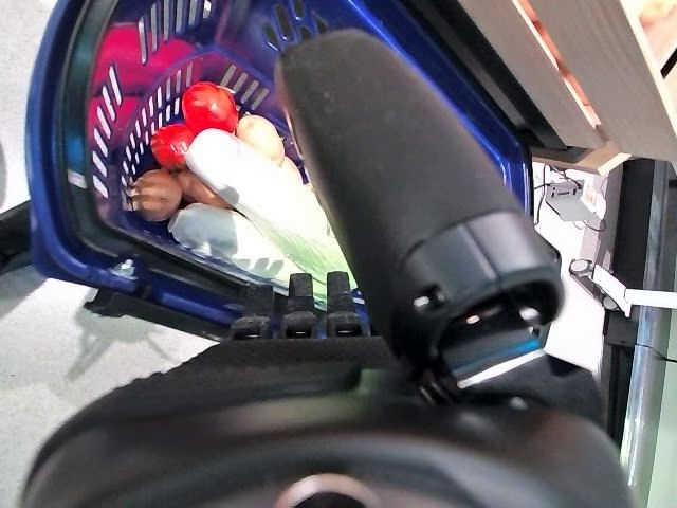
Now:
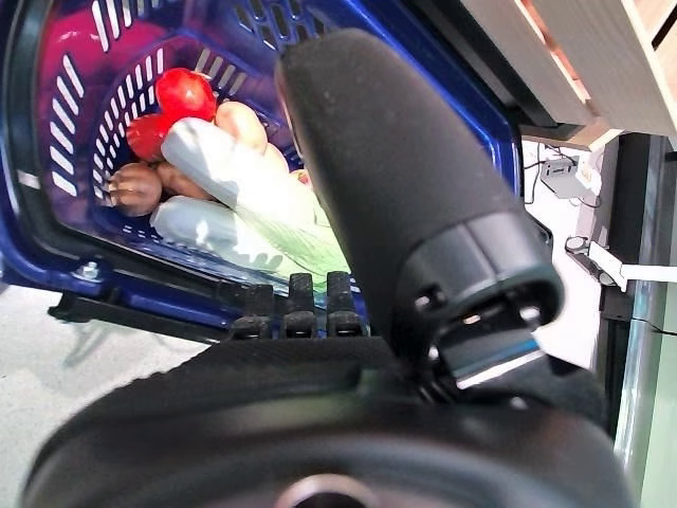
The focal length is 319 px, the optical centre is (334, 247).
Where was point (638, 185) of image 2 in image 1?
[642, 211]
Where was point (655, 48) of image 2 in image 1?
[664, 76]
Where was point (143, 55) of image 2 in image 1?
[175, 69]
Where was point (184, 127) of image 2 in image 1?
[205, 137]
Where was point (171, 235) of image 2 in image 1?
[188, 241]
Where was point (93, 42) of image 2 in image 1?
[134, 55]
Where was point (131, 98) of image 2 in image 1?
[159, 109]
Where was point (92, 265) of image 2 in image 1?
[129, 262]
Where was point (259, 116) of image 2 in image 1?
[278, 130]
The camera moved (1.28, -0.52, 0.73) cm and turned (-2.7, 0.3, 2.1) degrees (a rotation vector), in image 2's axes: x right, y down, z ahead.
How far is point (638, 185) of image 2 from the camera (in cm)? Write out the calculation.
Same point in image 1: (642, 211)
Lens distortion: small
With the camera's turn undone = (642, 211) rotated by (2.7, -0.3, -2.1) degrees = (639, 185)
Shift in x = 639 − 638 = 1 px, too small to triangulate
Depth by eye ≈ 114.8 cm
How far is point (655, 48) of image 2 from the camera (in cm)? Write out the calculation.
Same point in image 1: (664, 76)
Lens distortion: too large to triangulate
Depth by eye ≈ 27.1 cm
